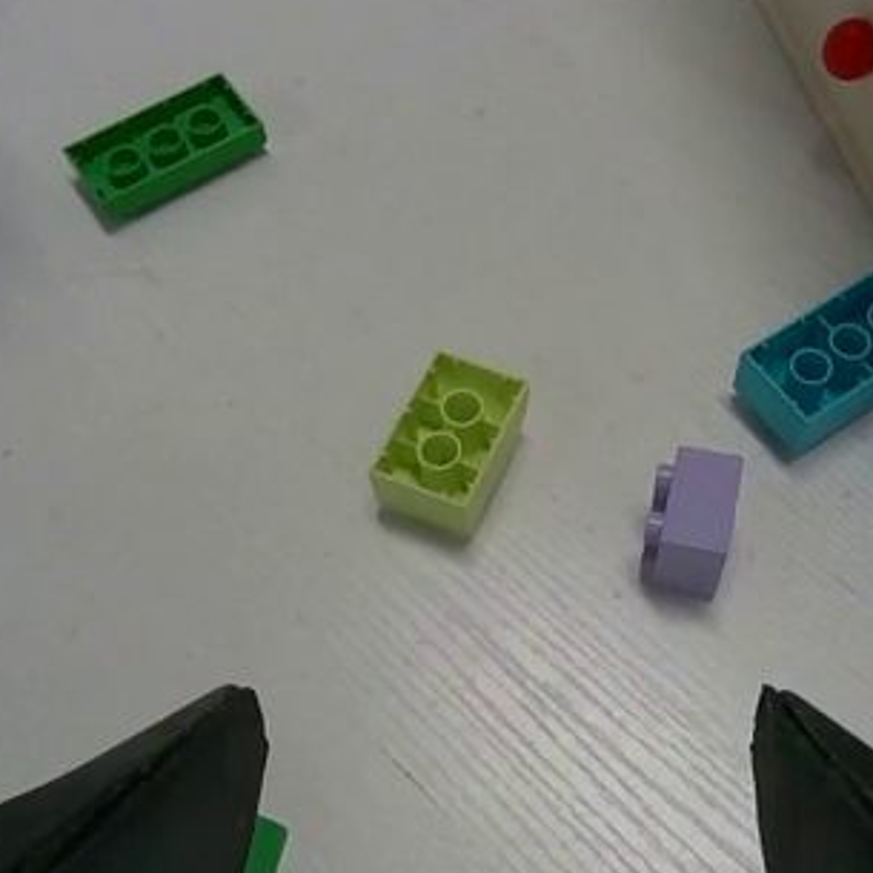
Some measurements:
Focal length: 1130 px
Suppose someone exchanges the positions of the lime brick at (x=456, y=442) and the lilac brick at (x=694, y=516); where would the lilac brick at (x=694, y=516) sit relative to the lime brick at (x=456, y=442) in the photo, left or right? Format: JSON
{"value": "left"}
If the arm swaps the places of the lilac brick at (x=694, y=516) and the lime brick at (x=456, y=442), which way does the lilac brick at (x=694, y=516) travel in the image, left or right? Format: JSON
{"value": "left"}
